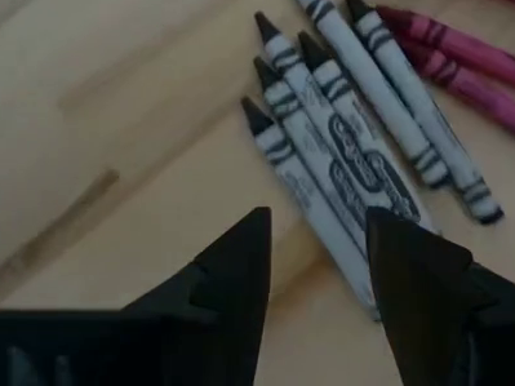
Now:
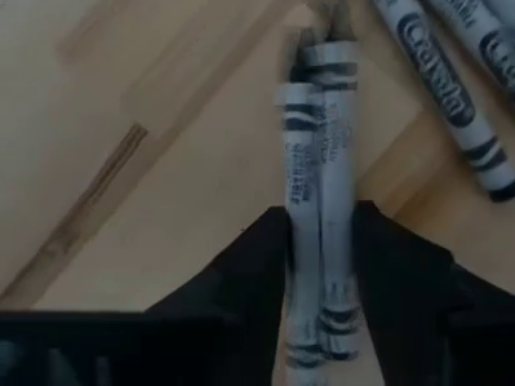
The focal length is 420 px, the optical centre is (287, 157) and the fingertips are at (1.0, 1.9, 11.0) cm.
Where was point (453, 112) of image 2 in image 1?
[347, 200]
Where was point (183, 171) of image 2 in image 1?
[142, 213]
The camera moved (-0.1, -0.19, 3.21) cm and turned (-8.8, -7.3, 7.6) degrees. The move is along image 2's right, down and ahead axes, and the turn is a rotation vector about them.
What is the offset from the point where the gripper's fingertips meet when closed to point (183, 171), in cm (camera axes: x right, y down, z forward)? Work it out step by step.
Match in image 1: (142, 213)
Lens distortion: small, but there's too little parallax to triangulate reliably
Depth by eye ≈ 10.6 cm
Right of the camera = (x − centre x) × depth / focal length = (183 − 287) × 10.6 / 420 = -2.6 cm
Down from the camera = (y − centre y) × depth / focal length = (171 − 157) × 10.6 / 420 = 0.4 cm
Offset = (right, down, depth) − fingertips = (-2.6, 0.4, 10.6) − (1.0, 1.9, 11.0) = (-3.6, -1.5, -0.4) cm
Is that point where the fingertips would close? maybe
